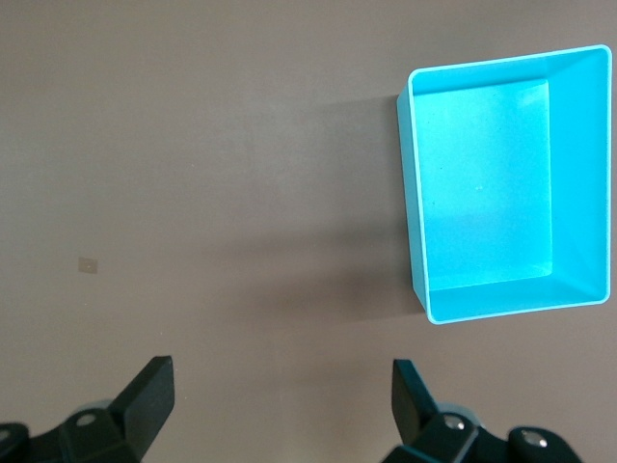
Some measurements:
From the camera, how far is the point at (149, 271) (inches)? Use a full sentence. The point at (149, 271) is at a depth of 22.4 in.
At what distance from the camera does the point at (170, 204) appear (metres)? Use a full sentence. From the viewpoint of this photo, the point at (170, 204) is 0.555 m away.
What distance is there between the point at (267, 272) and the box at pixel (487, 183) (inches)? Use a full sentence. Going straight from the point at (267, 272) to the box at pixel (487, 183) covers 14.2 in.
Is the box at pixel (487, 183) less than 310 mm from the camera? no
